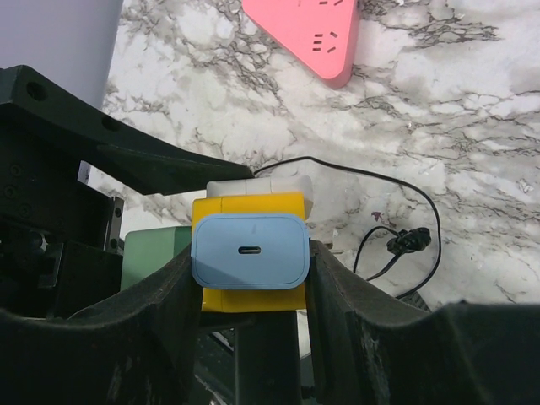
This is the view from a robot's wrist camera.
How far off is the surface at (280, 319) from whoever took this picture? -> 6.7 in
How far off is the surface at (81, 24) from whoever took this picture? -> 22.0 in
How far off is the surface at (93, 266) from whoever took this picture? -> 6.7 in
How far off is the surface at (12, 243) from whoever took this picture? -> 5.7 in
